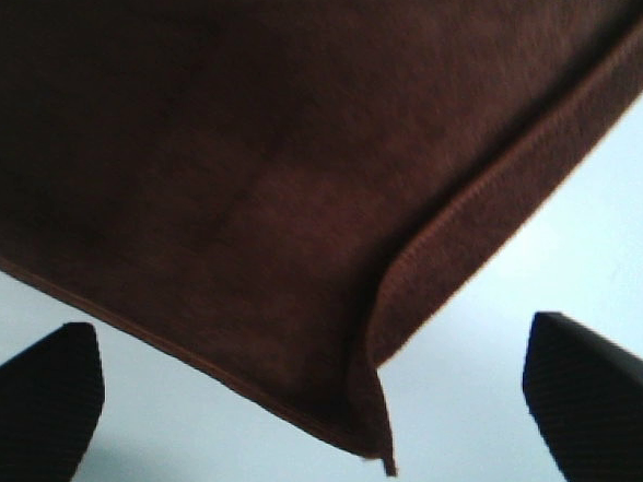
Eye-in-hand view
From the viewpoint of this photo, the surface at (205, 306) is 18.2 centimeters away.
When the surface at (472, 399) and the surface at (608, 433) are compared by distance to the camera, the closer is the surface at (608, 433).
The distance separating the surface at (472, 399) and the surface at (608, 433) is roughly 13.1 centimeters.
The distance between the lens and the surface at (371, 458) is 22.6 centimeters.
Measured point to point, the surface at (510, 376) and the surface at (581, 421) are 12.1 centimeters apart.
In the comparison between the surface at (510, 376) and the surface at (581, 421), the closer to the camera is the surface at (581, 421).
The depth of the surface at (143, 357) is 19.3 centimeters.
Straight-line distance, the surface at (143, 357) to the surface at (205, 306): 3.3 centimeters.
